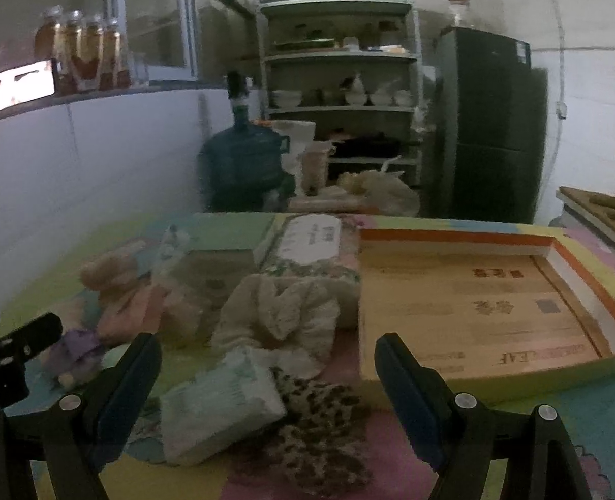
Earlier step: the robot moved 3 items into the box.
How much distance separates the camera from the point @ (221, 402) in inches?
6.2
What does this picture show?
A robot's grippers reach over a colourful table holding cloths, packets and a shallow box, with shelves, a large blue water bottle and a dark fridge behind.
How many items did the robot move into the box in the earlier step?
3 items
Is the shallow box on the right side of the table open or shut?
The shallow box is open, with its inside facing up.
